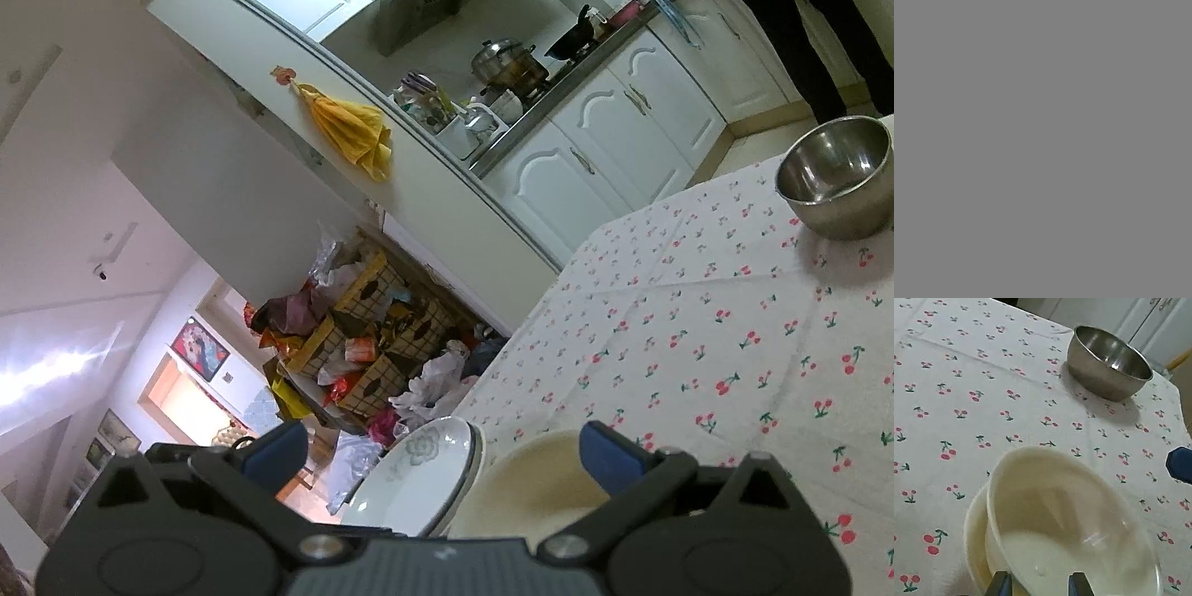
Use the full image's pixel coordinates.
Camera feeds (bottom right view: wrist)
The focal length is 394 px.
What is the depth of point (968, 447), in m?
0.246
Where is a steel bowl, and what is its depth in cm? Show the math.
Position in the image: (1109, 369)
Endpoints: (1070, 340), (1139, 390)
Size in pixels = sqrt((1139 - 1070)^2 + (390 - 340)^2) = 85 px
Real size ≈ 8.1 cm
Distance = focal length * real size / size in pixels = 394 * 8.1 / 85 = 37.5 cm
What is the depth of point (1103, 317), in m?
1.524
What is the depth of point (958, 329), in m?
0.338
